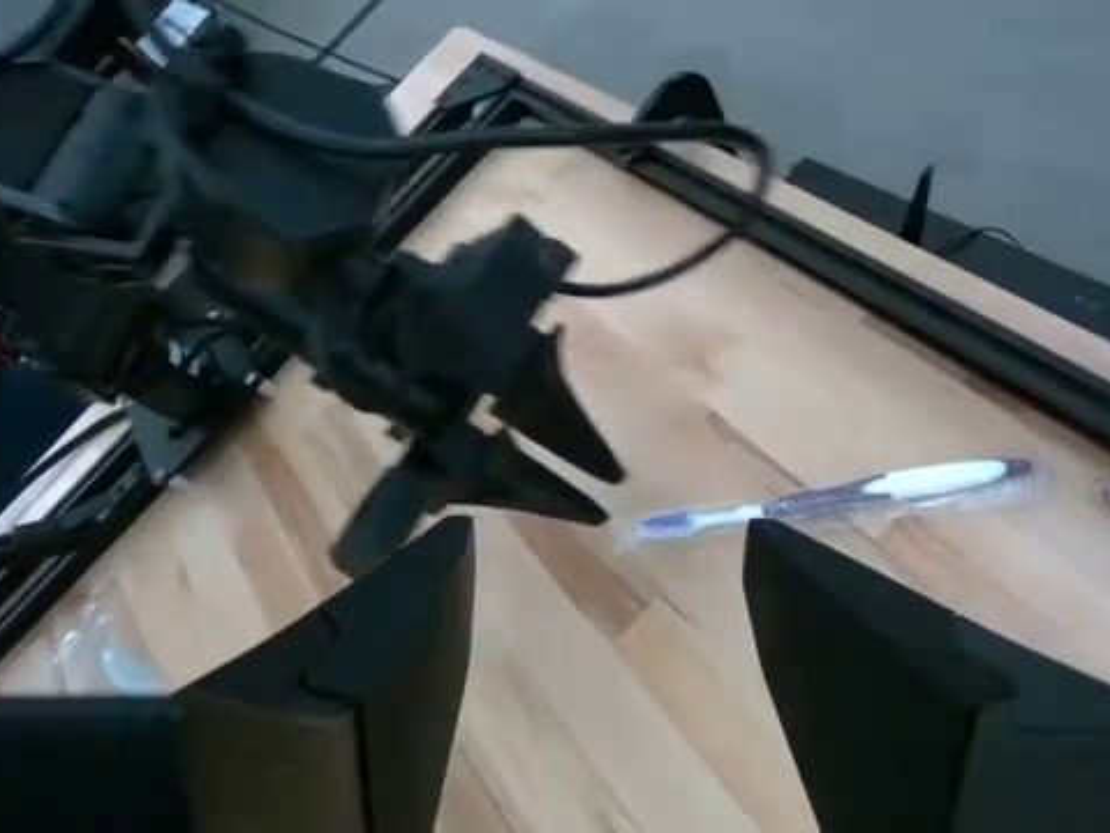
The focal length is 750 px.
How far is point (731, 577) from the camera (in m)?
0.379
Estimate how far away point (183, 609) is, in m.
0.556
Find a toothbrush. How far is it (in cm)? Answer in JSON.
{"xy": [926, 484], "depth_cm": 35.6}
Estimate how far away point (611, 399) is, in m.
0.459
